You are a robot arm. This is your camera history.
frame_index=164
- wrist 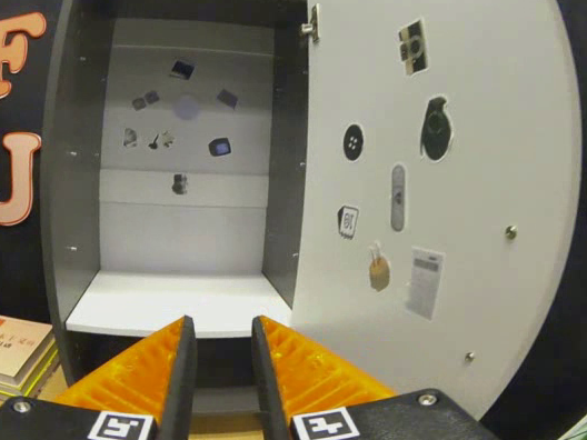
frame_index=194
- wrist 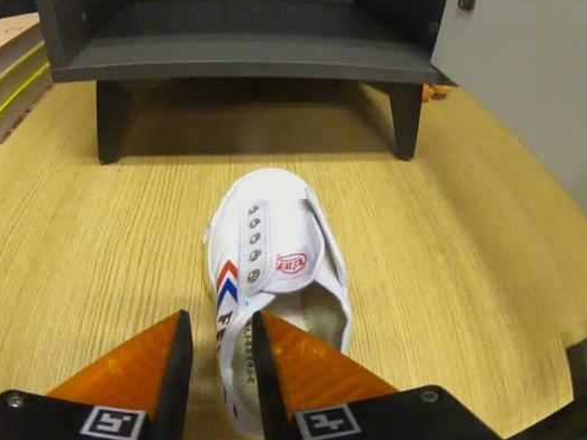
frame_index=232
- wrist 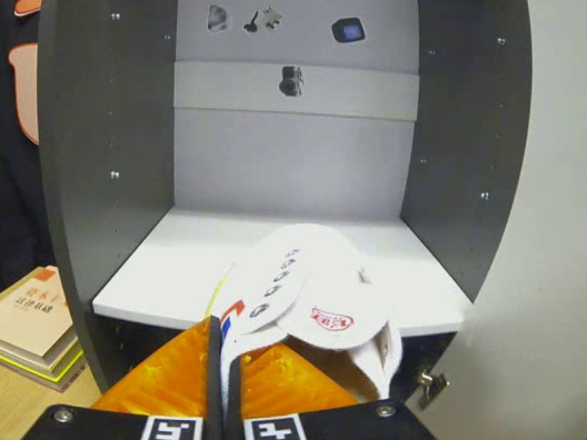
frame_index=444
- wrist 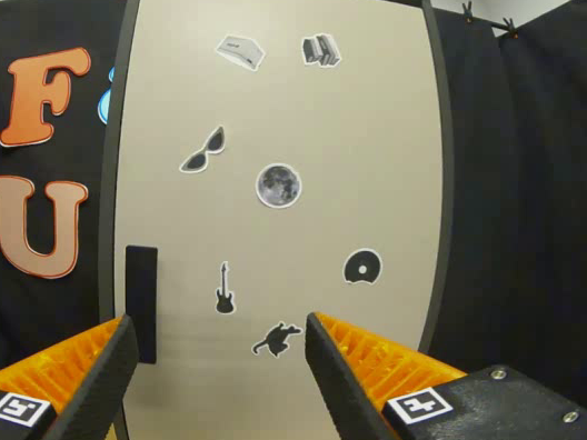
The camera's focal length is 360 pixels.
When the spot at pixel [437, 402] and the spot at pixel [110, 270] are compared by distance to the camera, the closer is the spot at pixel [437, 402].
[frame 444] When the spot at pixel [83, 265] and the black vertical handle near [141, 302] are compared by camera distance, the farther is the spot at pixel [83, 265].
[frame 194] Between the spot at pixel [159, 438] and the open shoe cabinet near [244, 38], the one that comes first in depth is the spot at pixel [159, 438].
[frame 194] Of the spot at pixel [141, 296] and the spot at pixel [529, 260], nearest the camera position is the spot at pixel [141, 296].
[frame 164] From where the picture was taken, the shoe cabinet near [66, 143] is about 41 cm away.
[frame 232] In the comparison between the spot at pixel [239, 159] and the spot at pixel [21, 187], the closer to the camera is the spot at pixel [239, 159].
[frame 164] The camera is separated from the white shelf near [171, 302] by 55 cm.
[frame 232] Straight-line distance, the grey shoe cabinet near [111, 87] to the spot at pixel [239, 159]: 25 cm.
